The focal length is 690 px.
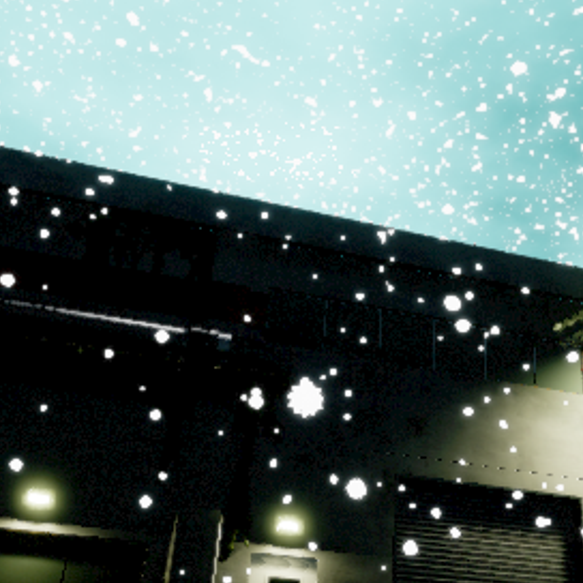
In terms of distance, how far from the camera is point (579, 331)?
62.7ft

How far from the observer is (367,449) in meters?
16.4

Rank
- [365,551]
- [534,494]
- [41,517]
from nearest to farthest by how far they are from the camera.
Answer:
[41,517] → [365,551] → [534,494]

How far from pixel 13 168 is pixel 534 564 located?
15826mm

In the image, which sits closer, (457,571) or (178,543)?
(178,543)

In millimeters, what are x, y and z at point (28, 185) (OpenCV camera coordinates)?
(-6225, -2513, 16535)

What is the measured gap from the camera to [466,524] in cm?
1657

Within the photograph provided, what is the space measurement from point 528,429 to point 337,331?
18.3ft

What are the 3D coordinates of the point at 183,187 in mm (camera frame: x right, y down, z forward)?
(-2714, -2623, 17507)

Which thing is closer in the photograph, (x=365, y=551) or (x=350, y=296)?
(x=365, y=551)

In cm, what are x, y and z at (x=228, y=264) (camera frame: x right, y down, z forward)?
(-153, -64, 1705)

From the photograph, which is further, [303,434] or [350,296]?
[350,296]

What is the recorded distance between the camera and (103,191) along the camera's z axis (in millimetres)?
16939

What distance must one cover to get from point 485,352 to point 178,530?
357 inches

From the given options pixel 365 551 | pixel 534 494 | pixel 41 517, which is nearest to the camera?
pixel 41 517

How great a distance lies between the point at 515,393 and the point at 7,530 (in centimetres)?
1242

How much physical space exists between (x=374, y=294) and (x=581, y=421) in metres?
6.50

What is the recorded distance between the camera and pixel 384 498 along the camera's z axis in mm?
16028

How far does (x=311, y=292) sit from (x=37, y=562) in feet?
28.2

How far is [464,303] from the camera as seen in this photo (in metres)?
18.5

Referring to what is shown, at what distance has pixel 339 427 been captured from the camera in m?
16.4

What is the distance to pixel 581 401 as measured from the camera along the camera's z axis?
720 inches

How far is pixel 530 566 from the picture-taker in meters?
16.6
